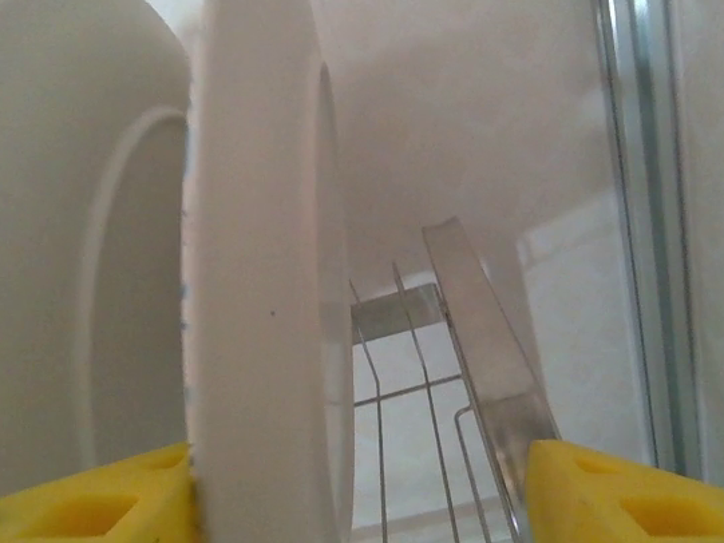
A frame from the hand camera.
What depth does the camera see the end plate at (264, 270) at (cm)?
~7.9 centimetres
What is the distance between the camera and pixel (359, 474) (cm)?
~50.0 centimetres
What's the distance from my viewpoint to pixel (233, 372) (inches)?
~2.9 inches
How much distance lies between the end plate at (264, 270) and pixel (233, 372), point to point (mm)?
~16 millimetres
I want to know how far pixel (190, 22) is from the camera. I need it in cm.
~31.6 centimetres
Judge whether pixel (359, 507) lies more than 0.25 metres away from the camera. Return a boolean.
true
